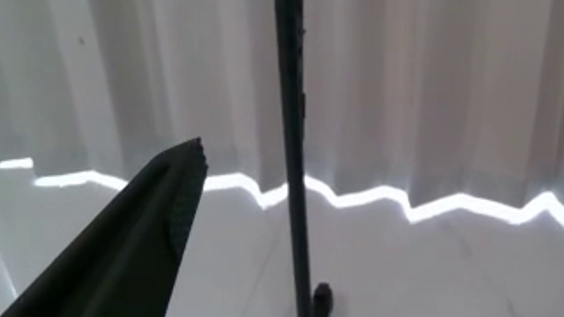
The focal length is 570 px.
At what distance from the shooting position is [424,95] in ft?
3.836

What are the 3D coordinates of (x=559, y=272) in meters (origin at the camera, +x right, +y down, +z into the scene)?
(0.582, 0.240, 1.120)

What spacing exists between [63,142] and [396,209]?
0.792 metres

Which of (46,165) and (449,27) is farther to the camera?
(46,165)

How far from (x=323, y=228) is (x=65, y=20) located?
695 mm

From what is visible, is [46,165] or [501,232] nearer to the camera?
[501,232]

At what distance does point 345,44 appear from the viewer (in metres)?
1.177

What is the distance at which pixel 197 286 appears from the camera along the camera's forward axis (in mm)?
1170

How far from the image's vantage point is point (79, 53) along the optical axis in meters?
1.301

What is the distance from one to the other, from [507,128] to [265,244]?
58.2 cm

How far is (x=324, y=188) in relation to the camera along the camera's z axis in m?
1.340

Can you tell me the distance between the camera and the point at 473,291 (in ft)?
3.615

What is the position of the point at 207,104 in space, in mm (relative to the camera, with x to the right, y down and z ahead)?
(-158, -120, 1313)

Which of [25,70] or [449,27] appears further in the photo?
[25,70]

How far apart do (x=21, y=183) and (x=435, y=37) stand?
104.3cm

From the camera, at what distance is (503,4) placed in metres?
1.066

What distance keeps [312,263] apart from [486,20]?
0.613 metres

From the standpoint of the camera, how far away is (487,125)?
46.62 inches

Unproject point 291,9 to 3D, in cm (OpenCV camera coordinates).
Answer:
(1.3, -16.5, 64.4)

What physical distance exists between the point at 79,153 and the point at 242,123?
1.363 feet

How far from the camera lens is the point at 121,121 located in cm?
138.4
